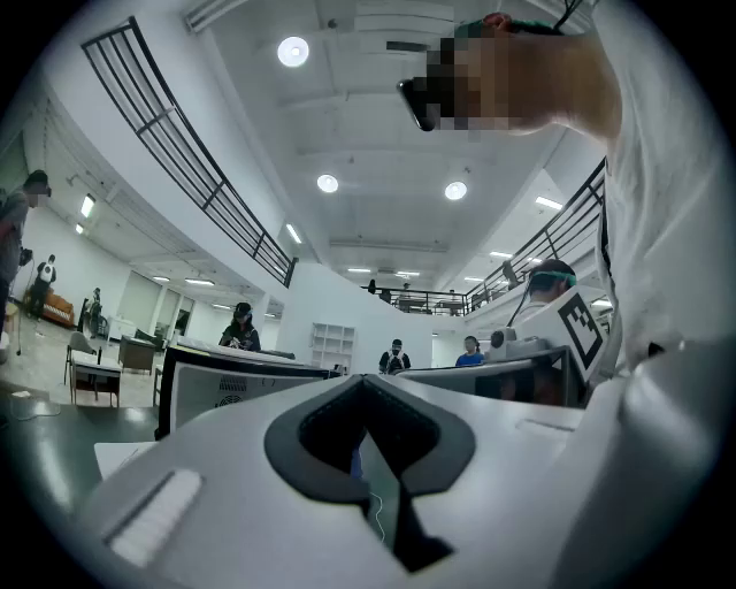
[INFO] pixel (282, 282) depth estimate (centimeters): 500
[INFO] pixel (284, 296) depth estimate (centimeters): 488
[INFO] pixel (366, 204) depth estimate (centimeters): 549
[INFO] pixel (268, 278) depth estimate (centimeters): 406
